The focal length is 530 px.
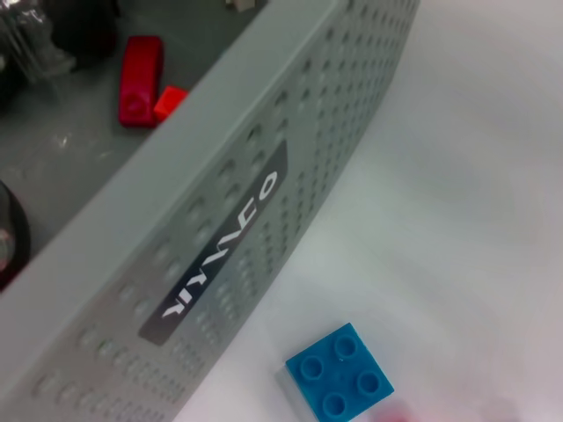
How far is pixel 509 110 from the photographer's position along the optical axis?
267mm

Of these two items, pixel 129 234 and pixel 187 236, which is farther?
pixel 187 236

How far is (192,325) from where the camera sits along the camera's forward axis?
0.146 m

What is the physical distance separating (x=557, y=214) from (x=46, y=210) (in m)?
0.231

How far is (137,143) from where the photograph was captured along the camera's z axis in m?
0.258

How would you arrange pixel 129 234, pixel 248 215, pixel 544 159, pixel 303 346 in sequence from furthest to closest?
pixel 544 159 → pixel 303 346 → pixel 248 215 → pixel 129 234

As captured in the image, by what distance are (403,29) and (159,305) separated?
5.97 inches

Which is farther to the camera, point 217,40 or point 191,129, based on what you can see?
point 217,40

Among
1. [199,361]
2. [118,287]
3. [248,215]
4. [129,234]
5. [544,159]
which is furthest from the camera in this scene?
[544,159]

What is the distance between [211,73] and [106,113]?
195 millimetres

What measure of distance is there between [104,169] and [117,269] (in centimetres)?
19.1

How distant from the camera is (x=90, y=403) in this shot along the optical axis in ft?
0.373

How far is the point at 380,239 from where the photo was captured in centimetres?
24.0

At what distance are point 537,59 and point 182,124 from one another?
0.845ft

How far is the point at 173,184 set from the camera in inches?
3.05

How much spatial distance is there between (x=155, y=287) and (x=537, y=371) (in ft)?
0.577

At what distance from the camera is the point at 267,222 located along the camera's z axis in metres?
0.158

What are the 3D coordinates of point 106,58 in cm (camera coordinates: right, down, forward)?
(-8.5, -7.8, 27.0)

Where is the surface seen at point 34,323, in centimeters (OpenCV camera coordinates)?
(-3.1, 1.4, 6.9)

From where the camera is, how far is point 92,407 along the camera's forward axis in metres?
0.116

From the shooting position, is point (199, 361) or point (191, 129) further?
point (199, 361)

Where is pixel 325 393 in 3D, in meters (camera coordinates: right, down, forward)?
(0.019, 0.069, 0.207)

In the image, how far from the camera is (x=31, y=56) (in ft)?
0.773
